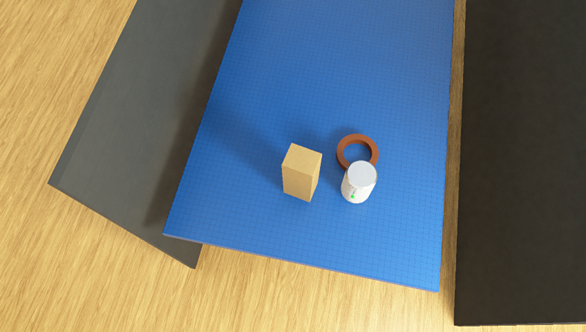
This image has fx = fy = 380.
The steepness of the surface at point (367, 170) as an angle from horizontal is 0 degrees.
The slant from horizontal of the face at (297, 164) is 0 degrees.
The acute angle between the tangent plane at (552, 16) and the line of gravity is 0 degrees.
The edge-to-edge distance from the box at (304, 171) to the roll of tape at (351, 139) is 7.6 cm.
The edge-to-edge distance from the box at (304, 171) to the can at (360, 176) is 6.1 cm.
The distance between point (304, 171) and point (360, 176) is 14.9 cm.
